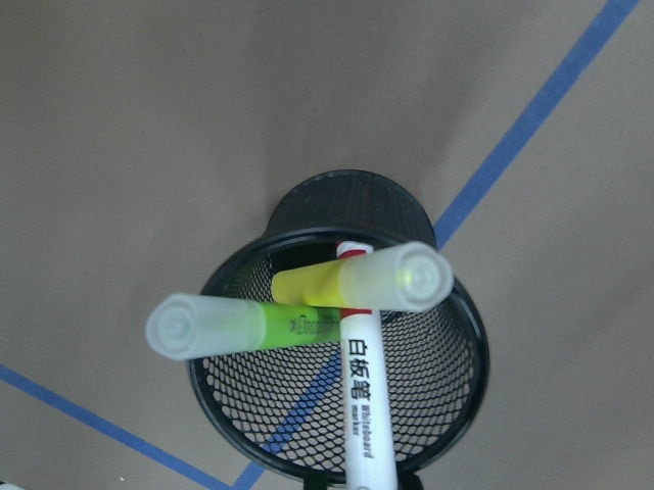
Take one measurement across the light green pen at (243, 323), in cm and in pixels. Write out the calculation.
Real span ≈ 1.5 cm
Edges: (243, 299), (243, 351)
Span in the image = 351 - 299 = 52 px
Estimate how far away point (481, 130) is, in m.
0.20
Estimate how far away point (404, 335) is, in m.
0.21
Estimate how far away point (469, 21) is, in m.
0.19
